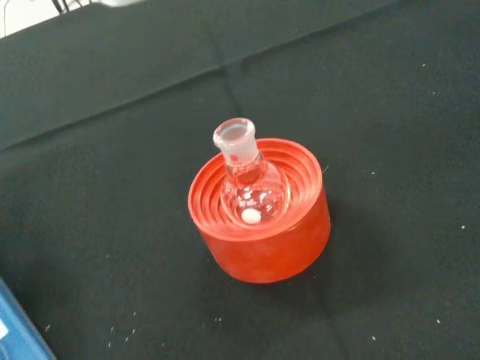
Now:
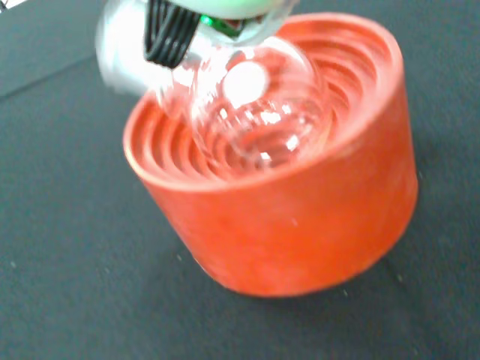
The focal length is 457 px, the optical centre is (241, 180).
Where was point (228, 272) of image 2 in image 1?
[236, 271]
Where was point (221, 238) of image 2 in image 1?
[235, 258]
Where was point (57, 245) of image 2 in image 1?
[133, 246]
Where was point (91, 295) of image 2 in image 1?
[160, 276]
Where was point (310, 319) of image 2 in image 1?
[273, 295]
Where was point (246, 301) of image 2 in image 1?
[243, 284]
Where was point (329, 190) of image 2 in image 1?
[285, 242]
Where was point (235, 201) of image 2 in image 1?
[244, 245]
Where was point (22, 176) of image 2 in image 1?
[97, 195]
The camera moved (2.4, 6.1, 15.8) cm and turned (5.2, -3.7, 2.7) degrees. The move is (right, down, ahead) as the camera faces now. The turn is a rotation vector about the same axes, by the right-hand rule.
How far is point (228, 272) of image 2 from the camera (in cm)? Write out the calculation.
In image 1: (236, 271)
Lens distortion: small
With the camera's turn undone = (236, 271) rotated by (-5.2, 3.7, -2.7) degrees = (271, 315)
Parallax in x = 271 − 228 = 43 px
Pixels from centre = 271 − 241 = 30 px
Depth = (focal length × move right − pixels from centre × move ahead) / parallax = (457 × 2.4 − 30 × 15.8) / 43 = (1096.8 − 474) / 43 = 622.8 / 43 = 14.5 cm
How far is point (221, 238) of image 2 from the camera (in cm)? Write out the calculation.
In image 1: (235, 258)
Lens distortion: small
With the camera's turn undone = (235, 258) rotated by (-5.2, 3.7, -2.7) degrees = (269, 301)
Parallax in y = 301 − 238 = 63 px
Pixels from centre = 301 − 180 = 121 px
Depth = (focal length × move down − pixels from centre × move ahead) / parallax = (457 × 6.1 − 121 × 15.8) / 63 = (2787.7 − 1911.8) / 63 = 875.9 / 63 = 13.9 cm
